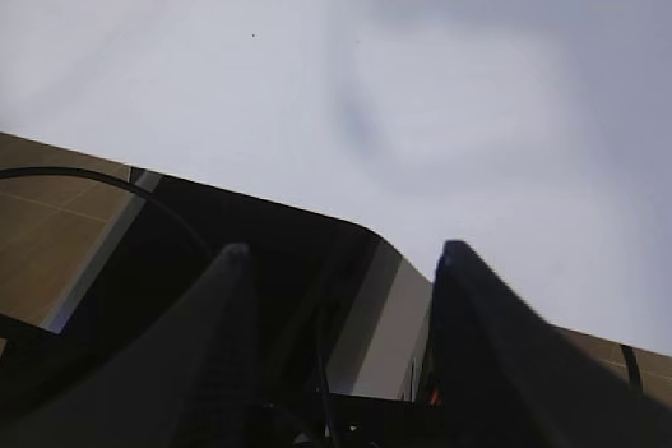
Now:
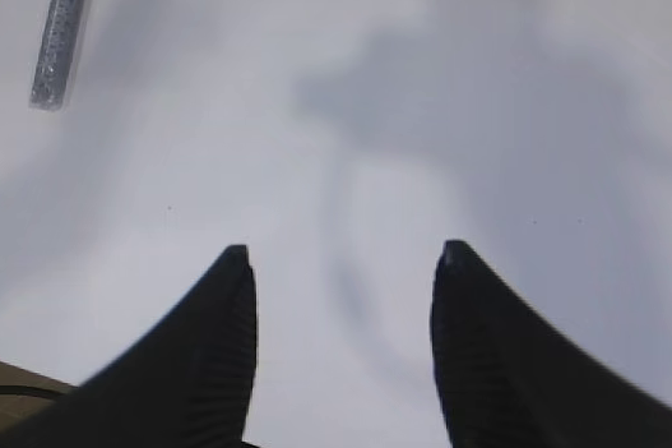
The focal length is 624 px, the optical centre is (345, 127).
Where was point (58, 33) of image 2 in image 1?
out of view
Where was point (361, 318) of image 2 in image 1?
[396, 85]
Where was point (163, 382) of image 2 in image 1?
on the gripper
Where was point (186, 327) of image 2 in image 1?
on the gripper
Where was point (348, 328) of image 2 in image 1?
[383, 96]
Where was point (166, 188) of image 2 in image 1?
out of view
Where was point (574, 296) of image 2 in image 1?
[626, 51]
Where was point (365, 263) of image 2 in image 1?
[399, 29]
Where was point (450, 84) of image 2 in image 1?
out of view
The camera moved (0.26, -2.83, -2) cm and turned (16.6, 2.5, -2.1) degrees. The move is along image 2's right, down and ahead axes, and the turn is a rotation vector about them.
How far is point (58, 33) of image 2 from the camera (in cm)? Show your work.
Match in image 1: out of view, so can't triangulate
Estimated depth ≈ 35.6 cm
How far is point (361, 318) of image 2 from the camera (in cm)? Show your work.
Match in image 1: (396, 85)
Lens distortion: small
Corrected for the turn = (396, 85) rotated by (-16.6, -2.5, 2.1) degrees = (368, 270)
Shift in y = 270 - 318 = -48 px
Pixels from centre = 270 - 127 = 143 px
Depth = (focal length * move down - pixels from centre * move ahead) / shift = (624 * (-2.83) - 143 * (-2)) / (-48) = (-1765.92 - (-286)) / (-48) = -1479.92 / (-48) = 30.8 cm
